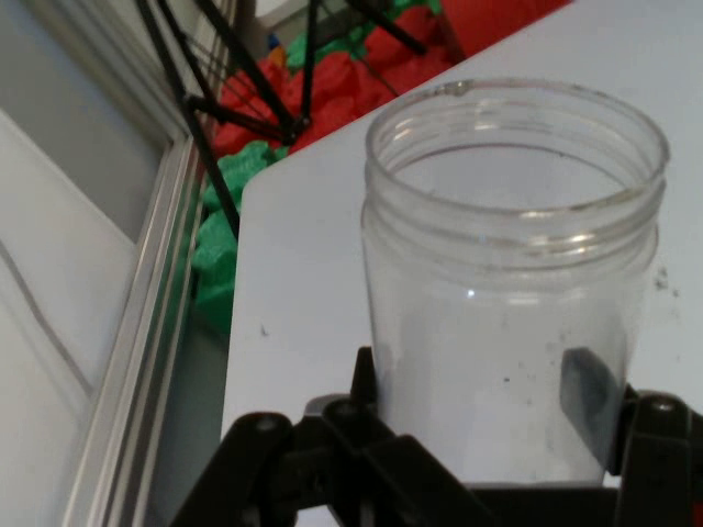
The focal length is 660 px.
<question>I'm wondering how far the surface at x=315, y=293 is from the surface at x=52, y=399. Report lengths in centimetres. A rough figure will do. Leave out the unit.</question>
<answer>30</answer>
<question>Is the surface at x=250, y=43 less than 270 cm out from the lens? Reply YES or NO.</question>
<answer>YES</answer>
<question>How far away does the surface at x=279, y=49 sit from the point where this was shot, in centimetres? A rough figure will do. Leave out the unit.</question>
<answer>130</answer>
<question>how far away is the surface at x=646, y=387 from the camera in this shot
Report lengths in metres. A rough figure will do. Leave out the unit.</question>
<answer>0.41</answer>
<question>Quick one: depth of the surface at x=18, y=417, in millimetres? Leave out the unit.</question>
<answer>644</answer>
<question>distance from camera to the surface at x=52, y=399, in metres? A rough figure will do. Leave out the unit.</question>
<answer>0.69</answer>
